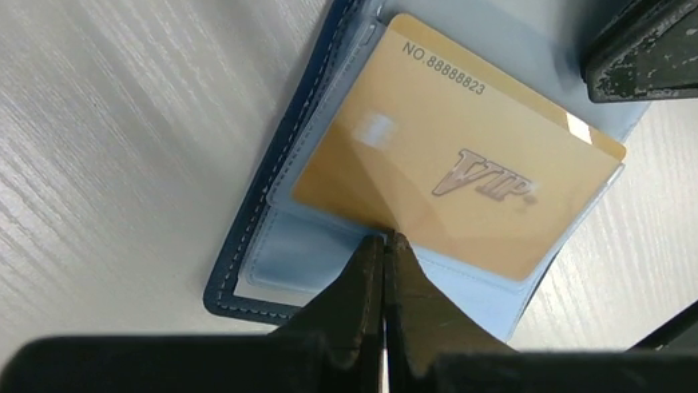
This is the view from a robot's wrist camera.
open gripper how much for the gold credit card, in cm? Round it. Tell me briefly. 5 cm or so.
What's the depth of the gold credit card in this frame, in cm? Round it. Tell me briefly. Around 14 cm.
